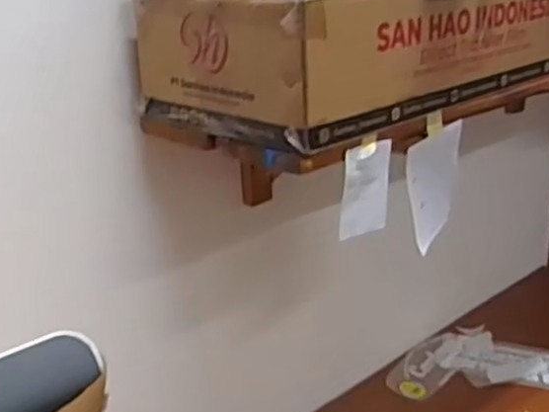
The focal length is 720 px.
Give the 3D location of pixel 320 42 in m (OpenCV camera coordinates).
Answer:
(0.044, -0.161, 0.700)

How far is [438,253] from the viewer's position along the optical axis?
166.1cm

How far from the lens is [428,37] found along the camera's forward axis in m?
0.82

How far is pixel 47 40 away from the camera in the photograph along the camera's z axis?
812 mm

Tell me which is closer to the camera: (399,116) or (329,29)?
(329,29)

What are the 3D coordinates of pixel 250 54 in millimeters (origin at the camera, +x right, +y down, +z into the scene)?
(-26, -159, 745)

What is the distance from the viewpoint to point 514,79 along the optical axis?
1007 millimetres

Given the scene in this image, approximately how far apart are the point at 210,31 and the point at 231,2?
0.05 meters

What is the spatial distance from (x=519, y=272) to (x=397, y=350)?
44.7 centimetres

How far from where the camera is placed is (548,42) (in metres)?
1.03

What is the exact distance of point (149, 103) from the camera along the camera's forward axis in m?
0.91

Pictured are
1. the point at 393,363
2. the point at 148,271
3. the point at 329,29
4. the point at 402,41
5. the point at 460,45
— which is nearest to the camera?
the point at 329,29

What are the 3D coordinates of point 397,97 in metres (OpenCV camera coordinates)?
(0.138, -0.124, 0.813)

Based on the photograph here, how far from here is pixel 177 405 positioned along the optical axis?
3.936 feet

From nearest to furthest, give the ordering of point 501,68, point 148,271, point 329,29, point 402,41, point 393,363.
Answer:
point 329,29 < point 402,41 < point 501,68 < point 148,271 < point 393,363

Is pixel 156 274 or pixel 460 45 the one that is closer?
pixel 460 45

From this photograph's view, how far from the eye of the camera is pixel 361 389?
4.837 ft

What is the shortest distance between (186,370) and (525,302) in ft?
2.97

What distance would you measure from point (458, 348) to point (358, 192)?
0.87 m

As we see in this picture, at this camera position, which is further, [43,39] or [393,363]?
[393,363]

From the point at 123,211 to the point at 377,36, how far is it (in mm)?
459

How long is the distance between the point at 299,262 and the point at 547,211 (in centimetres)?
82.2

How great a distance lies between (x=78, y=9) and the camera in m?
0.84
